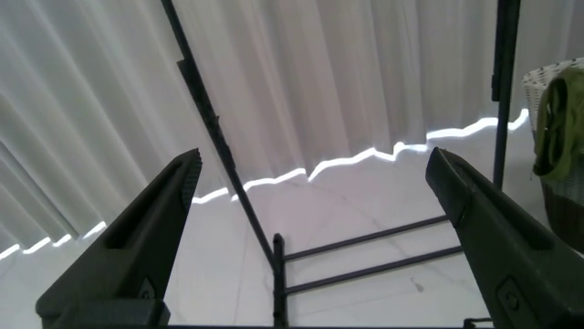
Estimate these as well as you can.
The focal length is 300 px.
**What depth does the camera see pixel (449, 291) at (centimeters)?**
80.9 centimeters.

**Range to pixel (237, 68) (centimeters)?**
134.6 centimeters.

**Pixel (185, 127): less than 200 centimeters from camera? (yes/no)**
Yes.

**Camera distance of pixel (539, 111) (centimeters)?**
67.2 centimeters.

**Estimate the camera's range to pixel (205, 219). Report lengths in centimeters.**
147.0 centimeters.

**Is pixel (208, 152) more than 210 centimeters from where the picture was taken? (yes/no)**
No.

